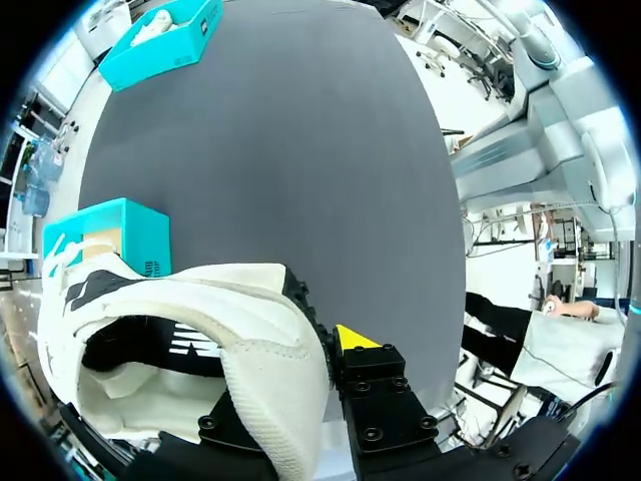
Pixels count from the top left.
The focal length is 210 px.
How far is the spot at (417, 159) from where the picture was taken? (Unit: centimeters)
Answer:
The spot at (417, 159) sits about 43.5 cm away.
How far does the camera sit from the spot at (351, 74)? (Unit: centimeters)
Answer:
Estimated at 41.1 cm.
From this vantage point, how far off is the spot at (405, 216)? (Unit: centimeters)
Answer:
The camera is 41.7 cm from the spot at (405, 216).
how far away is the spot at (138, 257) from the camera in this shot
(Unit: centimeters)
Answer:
Looks like 21.1 cm.
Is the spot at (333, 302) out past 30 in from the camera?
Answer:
nope
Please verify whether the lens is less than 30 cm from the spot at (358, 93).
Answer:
nope
